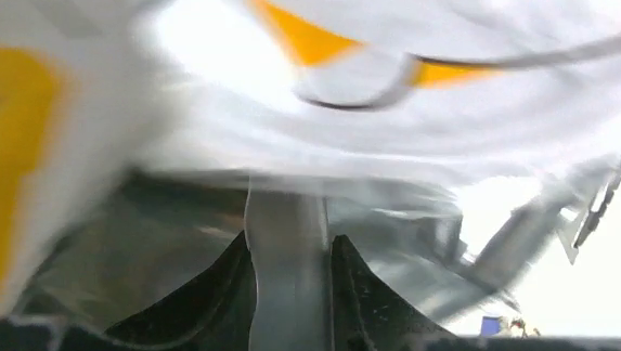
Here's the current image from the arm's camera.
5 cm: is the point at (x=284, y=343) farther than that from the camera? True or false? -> True.
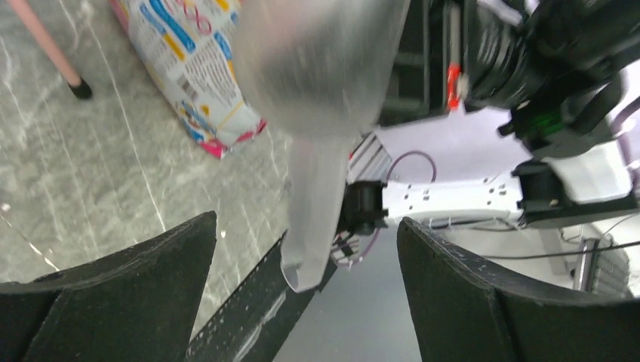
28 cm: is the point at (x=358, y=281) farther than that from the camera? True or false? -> True.
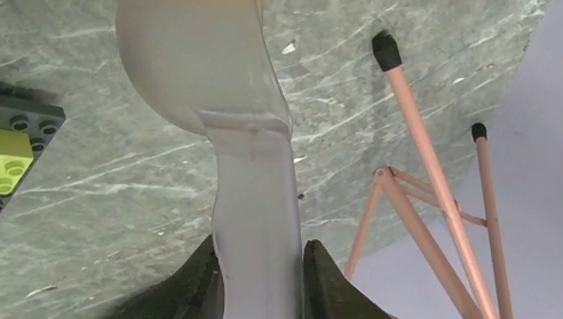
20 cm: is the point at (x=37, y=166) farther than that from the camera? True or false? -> True.
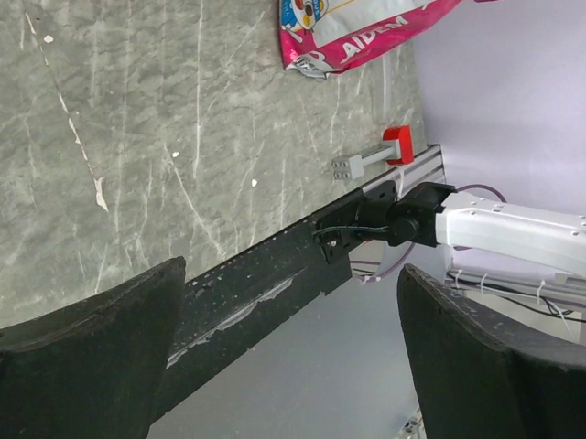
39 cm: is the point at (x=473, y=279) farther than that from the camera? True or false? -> True.
